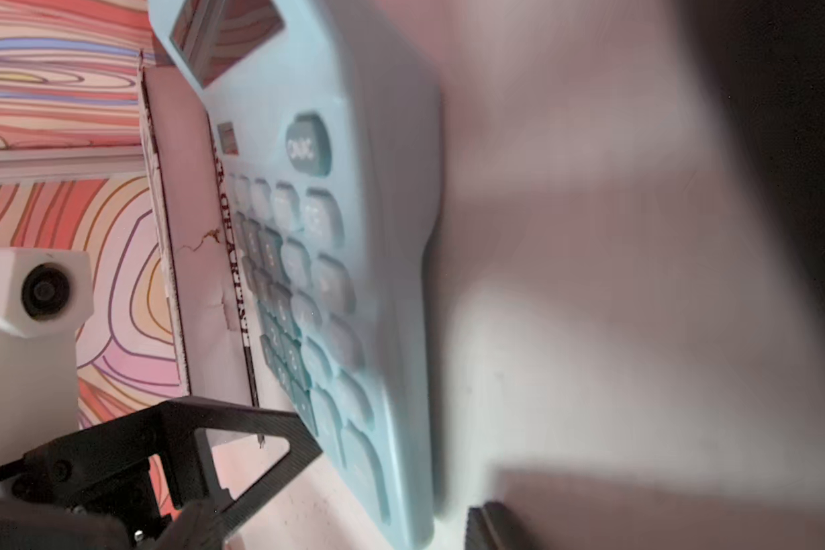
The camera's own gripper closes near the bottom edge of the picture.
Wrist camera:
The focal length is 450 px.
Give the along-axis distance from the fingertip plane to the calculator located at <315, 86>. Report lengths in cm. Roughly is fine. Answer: 3
